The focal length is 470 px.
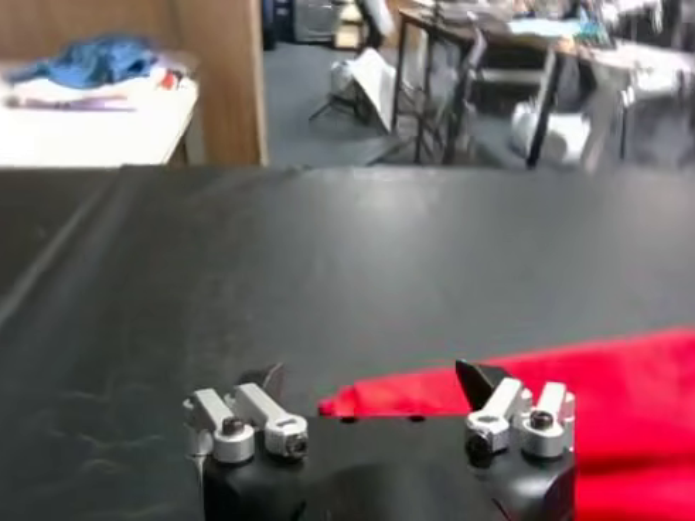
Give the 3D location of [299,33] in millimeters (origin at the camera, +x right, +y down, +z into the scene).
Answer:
(-576, -2725, 5591)

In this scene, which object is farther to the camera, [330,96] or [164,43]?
[330,96]

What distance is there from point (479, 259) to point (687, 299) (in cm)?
18.9

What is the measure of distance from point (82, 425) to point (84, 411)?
0.011 metres

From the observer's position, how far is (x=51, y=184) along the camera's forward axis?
526 mm

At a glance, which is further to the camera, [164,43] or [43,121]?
[164,43]

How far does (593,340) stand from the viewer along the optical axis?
362 mm

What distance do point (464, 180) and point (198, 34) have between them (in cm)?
80.6

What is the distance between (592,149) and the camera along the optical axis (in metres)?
1.746

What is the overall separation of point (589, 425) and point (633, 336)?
0.449ft

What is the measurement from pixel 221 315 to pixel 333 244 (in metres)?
0.139

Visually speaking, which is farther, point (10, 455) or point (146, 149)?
point (146, 149)

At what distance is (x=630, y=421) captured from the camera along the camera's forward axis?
0.896 ft

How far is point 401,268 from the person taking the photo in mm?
429

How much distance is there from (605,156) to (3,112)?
3.114 meters

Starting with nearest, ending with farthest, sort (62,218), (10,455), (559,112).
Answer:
(10,455) < (62,218) < (559,112)

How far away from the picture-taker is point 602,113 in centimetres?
168.8

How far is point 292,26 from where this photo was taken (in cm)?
561.6

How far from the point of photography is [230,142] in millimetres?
1084

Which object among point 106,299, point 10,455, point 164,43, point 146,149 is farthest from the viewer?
point 164,43

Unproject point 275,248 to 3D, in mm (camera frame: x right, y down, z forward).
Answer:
(-68, -11, 443)

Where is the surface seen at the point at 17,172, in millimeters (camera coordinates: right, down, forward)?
(-388, -104, 549)

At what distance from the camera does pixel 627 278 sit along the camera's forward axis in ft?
1.437
